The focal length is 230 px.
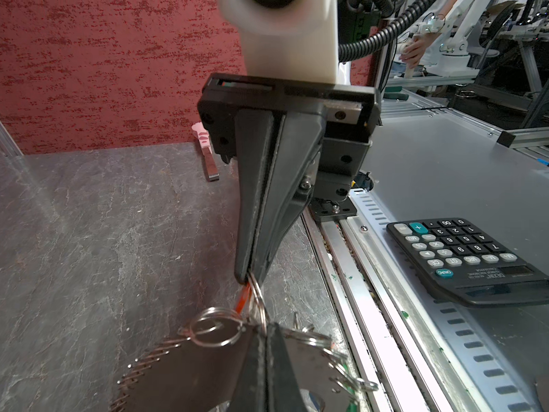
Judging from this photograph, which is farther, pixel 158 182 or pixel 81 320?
pixel 158 182

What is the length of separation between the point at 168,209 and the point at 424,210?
0.425m

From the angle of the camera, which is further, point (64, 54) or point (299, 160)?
point (64, 54)

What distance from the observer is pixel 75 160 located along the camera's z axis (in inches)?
21.07

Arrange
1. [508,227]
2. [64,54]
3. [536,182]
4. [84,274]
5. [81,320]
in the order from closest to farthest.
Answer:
[81,320]
[84,274]
[508,227]
[536,182]
[64,54]

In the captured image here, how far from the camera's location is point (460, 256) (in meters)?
0.279

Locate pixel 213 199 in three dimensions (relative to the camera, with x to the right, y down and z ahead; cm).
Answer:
(-11.1, -1.0, 41.4)

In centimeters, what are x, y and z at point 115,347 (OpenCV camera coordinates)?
(-16.1, 13.3, 22.8)

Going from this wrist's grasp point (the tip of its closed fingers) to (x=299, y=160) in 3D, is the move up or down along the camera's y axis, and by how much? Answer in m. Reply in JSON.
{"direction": "up", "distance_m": 0.071}

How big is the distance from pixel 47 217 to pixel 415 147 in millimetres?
751

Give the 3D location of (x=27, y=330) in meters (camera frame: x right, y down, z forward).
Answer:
(-0.265, 0.125, 0.239)

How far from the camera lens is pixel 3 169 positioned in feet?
1.653

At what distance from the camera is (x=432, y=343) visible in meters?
0.231

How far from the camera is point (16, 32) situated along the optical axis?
0.483m

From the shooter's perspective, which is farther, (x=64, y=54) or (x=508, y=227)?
(x=64, y=54)

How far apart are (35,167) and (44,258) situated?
33.3cm

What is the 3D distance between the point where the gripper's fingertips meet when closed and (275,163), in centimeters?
7.2

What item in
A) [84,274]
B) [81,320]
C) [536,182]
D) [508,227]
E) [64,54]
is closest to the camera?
[81,320]

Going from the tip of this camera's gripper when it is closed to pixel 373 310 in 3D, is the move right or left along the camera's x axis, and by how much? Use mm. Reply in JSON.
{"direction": "right", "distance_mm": 112}

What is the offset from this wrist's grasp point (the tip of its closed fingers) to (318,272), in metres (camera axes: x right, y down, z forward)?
(0.059, 0.028, 0.202)

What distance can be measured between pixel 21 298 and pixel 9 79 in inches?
22.43

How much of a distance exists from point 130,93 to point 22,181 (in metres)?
0.297

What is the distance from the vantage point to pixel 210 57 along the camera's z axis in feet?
1.853

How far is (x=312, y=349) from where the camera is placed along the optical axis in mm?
97

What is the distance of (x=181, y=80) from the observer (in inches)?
22.96

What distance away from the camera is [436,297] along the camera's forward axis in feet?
0.848

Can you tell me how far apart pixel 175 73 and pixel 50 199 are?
379mm
